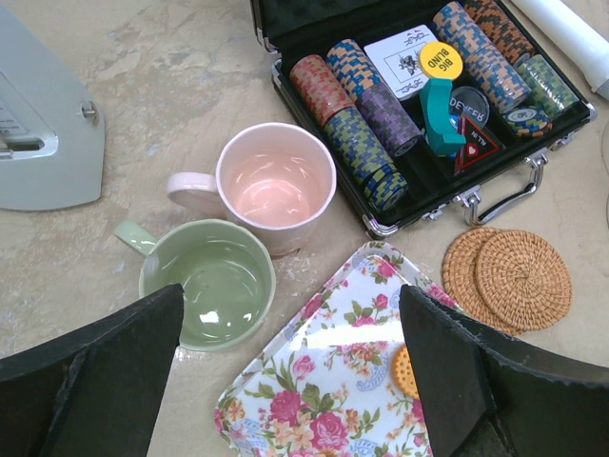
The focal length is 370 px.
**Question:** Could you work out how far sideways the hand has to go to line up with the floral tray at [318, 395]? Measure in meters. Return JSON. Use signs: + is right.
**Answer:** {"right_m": 0.015}

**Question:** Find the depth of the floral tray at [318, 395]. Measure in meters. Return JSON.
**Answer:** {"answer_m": 0.306}

